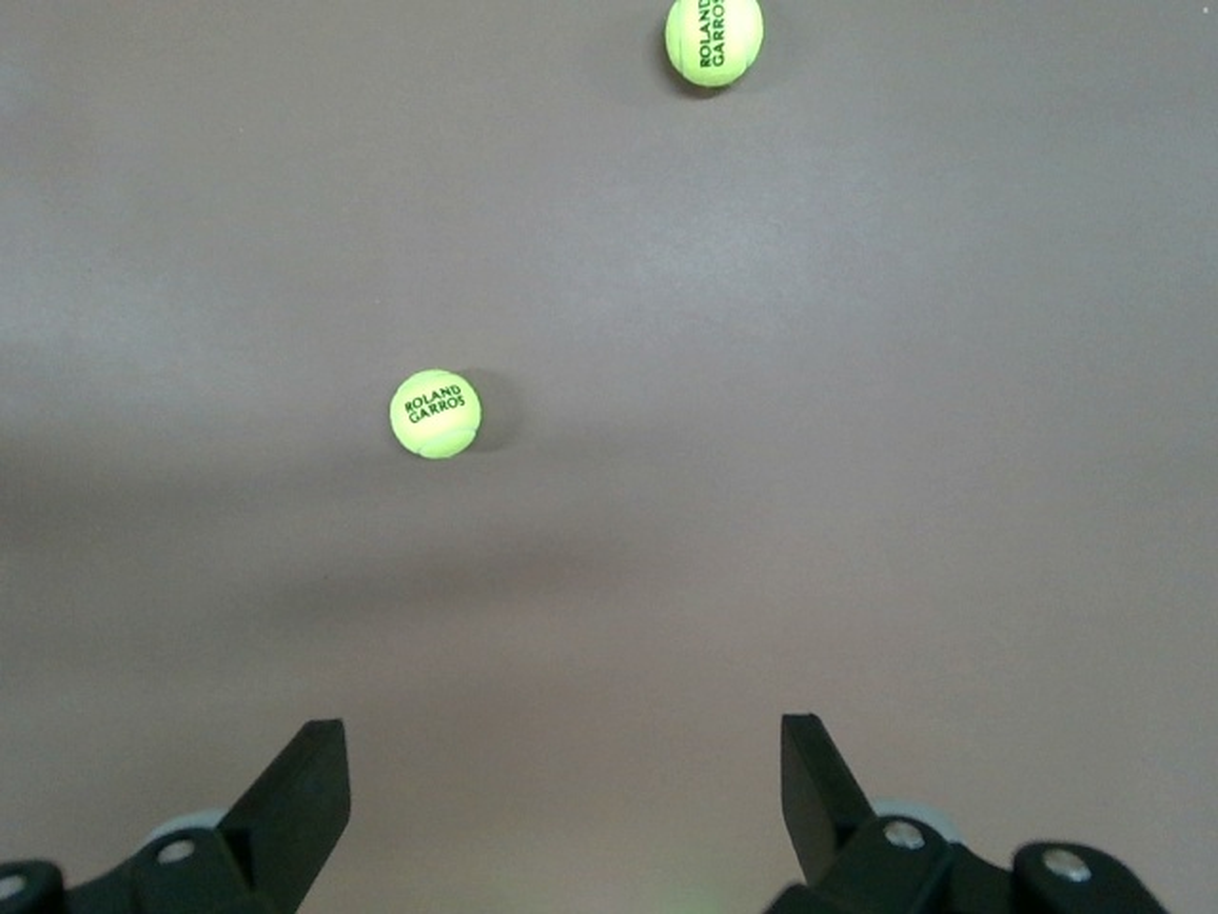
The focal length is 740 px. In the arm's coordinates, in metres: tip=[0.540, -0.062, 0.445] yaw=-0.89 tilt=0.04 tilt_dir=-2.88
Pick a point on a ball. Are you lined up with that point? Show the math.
Ball: pixel (438, 408)
Going straight down, the gripper lands at: (604, 448)
Error right in the image: about -0.120 m
Error up in the image: about 0.039 m
Image right, in the arm's axes = (cos(yaw), sin(yaw)) = (cos(-0.89), sin(-0.89)) = (0.629, -0.777)
Image up, in the arm's axes = (-sin(yaw), cos(yaw)) = (0.777, 0.629)
Move = error right * image right + error up * image up = -0.120 * (0.629, -0.777) + 0.039 * (0.777, 0.629) = (-0.045, 0.118) m
Goal = tip + move = (0.540, -0.062) + (-0.045, 0.118) = (0.495, 0.056) m
Distance to move = sqrt((-0.045)^2 + 0.118^2) = 0.126 m
Lined up (within 0.02 m)? 0.126 >= 0.02, so no
